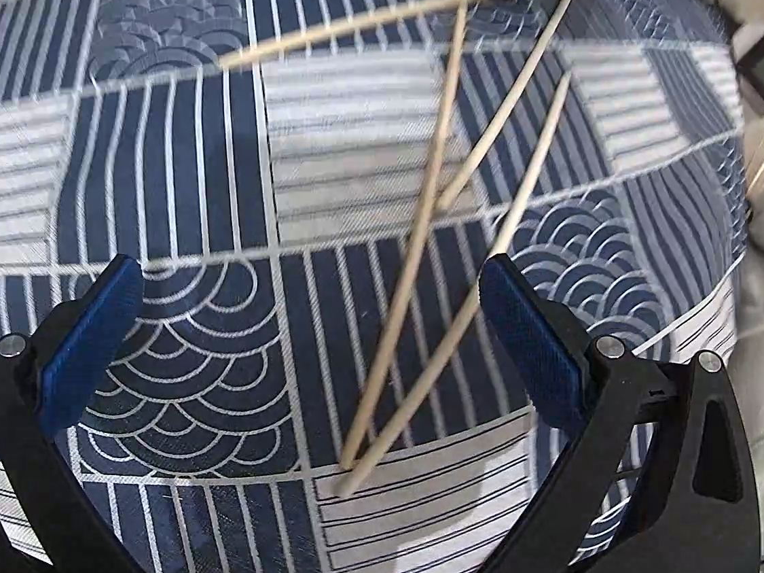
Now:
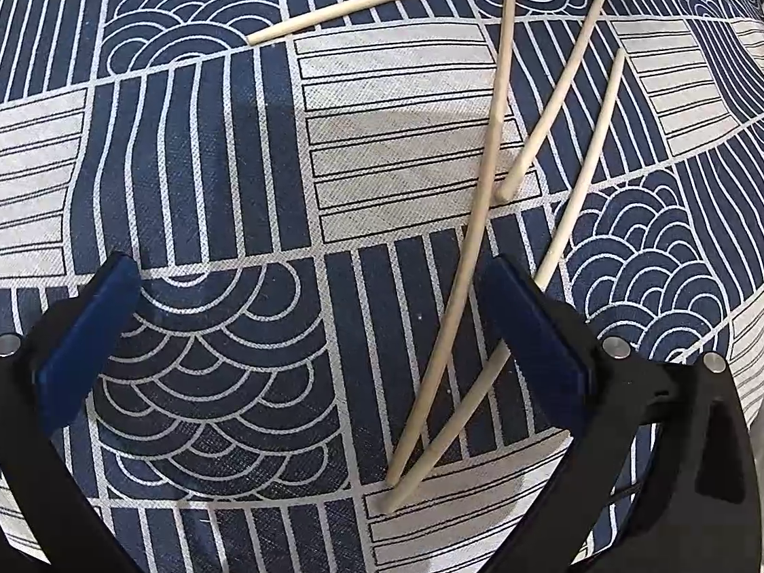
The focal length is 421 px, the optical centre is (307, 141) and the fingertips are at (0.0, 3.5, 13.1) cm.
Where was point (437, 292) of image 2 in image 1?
[380, 293]
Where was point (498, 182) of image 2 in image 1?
[439, 195]
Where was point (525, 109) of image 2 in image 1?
[469, 130]
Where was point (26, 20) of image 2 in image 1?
[17, 28]
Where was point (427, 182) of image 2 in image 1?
[374, 194]
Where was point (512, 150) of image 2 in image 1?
[453, 166]
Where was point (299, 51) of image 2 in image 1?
[264, 73]
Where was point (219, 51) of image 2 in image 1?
[193, 73]
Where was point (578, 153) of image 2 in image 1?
[518, 170]
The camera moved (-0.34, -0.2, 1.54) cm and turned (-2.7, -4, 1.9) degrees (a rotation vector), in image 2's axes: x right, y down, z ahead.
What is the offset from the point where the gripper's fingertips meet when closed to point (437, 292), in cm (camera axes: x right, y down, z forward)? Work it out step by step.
In image 1: (380, 293)
Lens distortion: too large to triangulate
Estimated depth ≈ 10.4 cm
Right of the camera ≈ 3.5 cm
Down from the camera ≈ 4.0 cm
From the fingertips = (right, down, depth) - fingertips = (3.5, 4.0, 10.4) - (0.0, 3.5, 13.1) = (3.5, 0.5, -2.7) cm
Between the fingers? maybe
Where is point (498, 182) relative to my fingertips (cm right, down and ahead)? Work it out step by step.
In image 1: (439, 195)
Lens distortion: too large to triangulate
Estimated depth ≈ 11.7 cm
Right of the camera ≈ 5.7 cm
Down from the camera ≈ 1.2 cm
From the fingertips = (right, down, depth) - fingertips = (5.7, 1.2, 11.7) - (0.0, 3.5, 13.1) = (5.7, -2.3, -1.4) cm
Between the fingers? no
